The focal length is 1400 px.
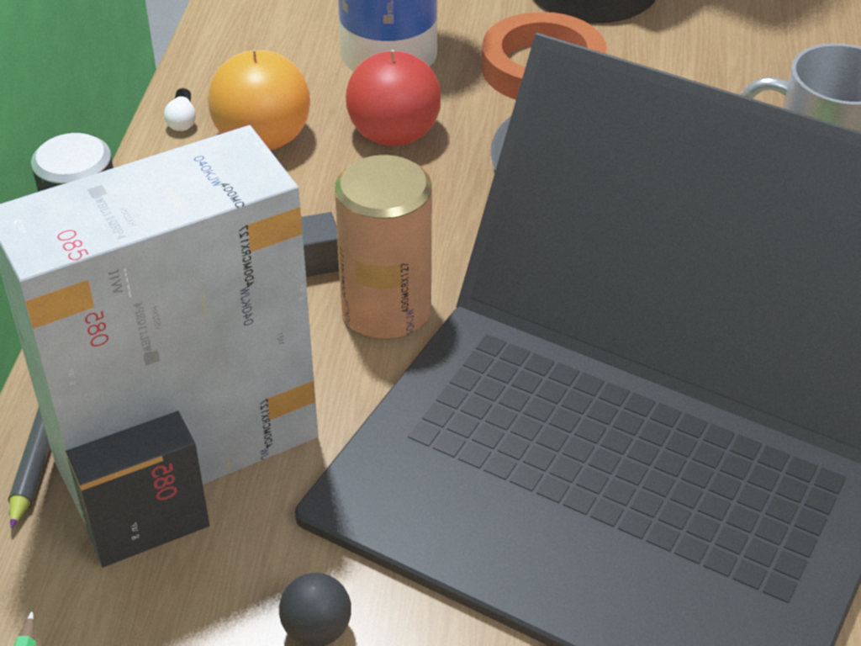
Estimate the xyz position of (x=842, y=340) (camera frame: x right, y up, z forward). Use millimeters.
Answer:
(267, -11, 909)

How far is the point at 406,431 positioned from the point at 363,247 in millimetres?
127

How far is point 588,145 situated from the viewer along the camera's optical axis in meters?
0.963

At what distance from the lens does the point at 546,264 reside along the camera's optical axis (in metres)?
0.987

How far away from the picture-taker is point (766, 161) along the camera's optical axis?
2.999ft

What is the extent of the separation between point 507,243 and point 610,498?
0.679 feet

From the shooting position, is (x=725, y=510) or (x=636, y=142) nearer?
(x=725, y=510)

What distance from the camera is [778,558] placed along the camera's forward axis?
0.860 metres

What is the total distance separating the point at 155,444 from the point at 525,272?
0.302m

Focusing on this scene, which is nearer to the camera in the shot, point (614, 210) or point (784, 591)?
point (784, 591)

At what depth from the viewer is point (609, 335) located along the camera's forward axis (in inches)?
38.39

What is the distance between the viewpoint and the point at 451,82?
4.076ft

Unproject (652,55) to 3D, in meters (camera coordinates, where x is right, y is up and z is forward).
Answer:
(0.202, 0.242, 1.274)

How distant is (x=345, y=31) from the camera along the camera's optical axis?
4.051ft

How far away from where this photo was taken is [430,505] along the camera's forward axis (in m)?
0.890

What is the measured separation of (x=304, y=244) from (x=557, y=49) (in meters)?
0.234

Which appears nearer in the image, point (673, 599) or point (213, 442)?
point (673, 599)
